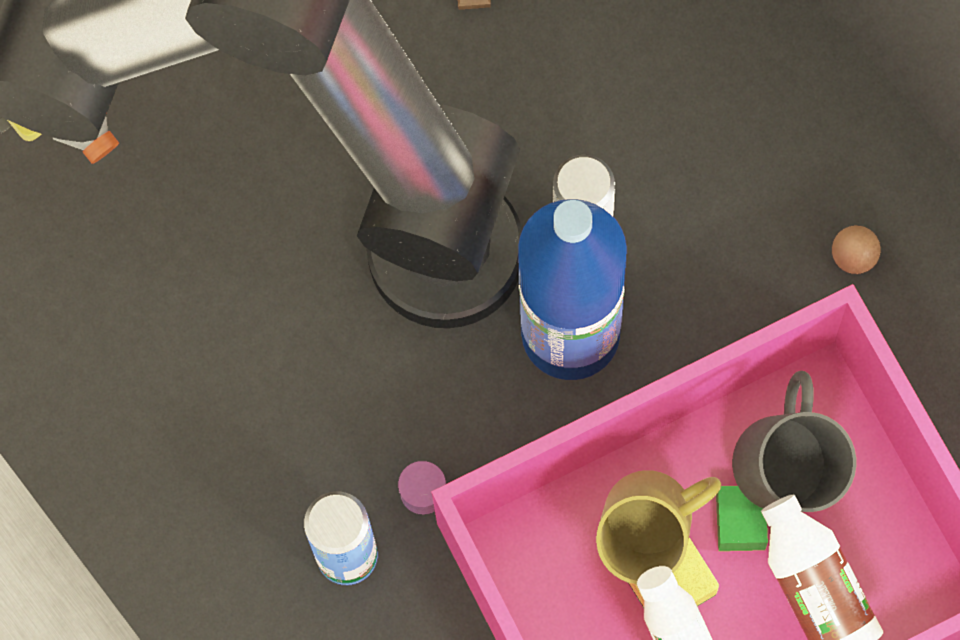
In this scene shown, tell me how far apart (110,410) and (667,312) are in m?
0.504

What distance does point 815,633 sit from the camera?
2.270 meters

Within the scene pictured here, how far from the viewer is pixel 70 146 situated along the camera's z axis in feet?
8.368

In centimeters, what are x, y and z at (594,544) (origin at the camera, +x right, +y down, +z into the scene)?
(10.0, 19.6, 242.5)

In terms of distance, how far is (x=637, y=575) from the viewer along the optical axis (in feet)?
7.568

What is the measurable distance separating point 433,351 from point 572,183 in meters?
0.213

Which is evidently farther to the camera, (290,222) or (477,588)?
(290,222)

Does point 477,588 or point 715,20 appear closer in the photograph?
point 477,588

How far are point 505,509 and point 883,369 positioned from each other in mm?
352

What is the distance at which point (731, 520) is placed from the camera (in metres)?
2.395

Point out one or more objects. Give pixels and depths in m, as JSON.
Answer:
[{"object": "bottle", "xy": [816, 577], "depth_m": 2.259}, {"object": "can", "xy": [341, 537], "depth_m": 2.298}]

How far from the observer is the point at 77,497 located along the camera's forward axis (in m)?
2.452

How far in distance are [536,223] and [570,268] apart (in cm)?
5.2

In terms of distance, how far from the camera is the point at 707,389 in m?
2.406

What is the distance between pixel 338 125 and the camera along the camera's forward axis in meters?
2.143

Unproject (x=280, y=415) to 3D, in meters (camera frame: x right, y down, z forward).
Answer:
(-0.177, 0.085, 2.470)

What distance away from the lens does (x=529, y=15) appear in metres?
2.577
